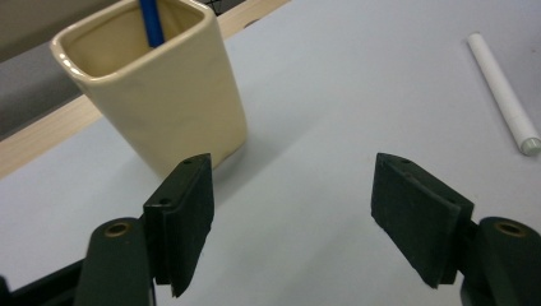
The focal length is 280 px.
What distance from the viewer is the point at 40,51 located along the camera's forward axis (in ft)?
6.408

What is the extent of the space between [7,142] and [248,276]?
35.1cm

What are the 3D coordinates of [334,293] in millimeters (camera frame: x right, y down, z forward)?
(39, 84, 165)

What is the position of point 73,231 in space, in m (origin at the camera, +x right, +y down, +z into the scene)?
(-0.154, 0.061, 0.215)

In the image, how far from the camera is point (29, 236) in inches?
8.55

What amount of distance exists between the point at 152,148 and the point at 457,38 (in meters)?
0.323

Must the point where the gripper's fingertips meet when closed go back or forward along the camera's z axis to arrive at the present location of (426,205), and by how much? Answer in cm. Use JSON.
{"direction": "back", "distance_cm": 4.0}

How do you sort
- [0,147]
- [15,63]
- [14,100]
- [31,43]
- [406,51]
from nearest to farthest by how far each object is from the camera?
[406,51] < [0,147] < [31,43] < [14,100] < [15,63]

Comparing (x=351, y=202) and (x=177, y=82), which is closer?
(x=177, y=82)

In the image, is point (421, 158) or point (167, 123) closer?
point (167, 123)

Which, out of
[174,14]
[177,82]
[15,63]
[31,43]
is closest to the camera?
[177,82]

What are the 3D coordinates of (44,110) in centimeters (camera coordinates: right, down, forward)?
(-125.6, -23.8, 152.3)

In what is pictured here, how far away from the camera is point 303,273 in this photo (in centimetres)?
17.4

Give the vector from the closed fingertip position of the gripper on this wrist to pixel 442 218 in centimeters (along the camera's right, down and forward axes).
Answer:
(3.3, 0.9, -4.5)

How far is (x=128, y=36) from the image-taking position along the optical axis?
0.197 meters

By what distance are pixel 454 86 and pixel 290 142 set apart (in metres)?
0.162

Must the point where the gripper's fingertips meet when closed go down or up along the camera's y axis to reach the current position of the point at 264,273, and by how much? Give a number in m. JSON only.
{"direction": "down", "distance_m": 0.070}

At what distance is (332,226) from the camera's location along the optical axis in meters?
0.190

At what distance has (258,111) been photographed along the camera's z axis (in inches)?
10.53

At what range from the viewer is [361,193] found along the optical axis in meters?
0.201

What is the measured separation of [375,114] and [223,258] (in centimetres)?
17.4

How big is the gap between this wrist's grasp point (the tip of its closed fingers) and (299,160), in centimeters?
11.5

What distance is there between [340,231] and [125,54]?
199 millimetres

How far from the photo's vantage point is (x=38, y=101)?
1.581 m

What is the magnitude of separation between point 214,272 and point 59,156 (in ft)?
0.676

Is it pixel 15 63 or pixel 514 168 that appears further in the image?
pixel 15 63

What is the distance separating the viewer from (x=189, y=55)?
15.3 centimetres
